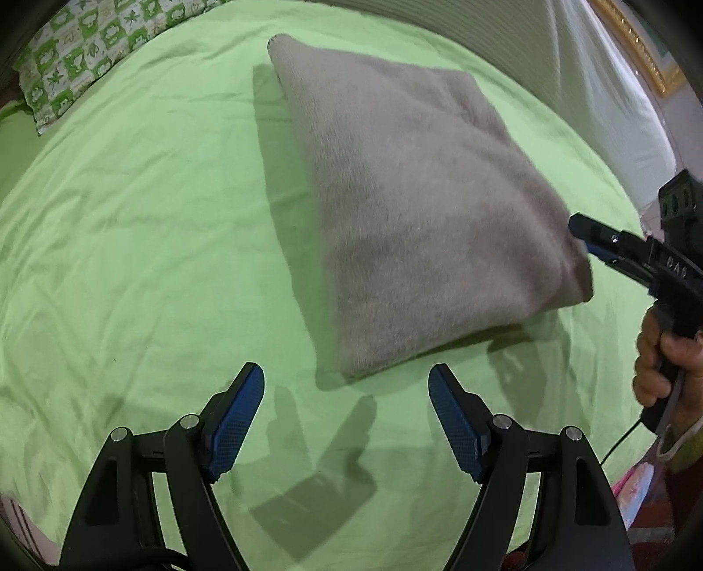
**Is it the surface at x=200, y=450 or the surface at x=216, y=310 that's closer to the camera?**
surface at x=200, y=450

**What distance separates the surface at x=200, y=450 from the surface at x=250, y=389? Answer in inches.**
1.5

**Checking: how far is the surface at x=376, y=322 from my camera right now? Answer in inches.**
5.6

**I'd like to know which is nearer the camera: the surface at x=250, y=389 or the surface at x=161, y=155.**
surface at x=250, y=389

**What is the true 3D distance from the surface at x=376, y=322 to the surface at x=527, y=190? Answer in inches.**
6.4

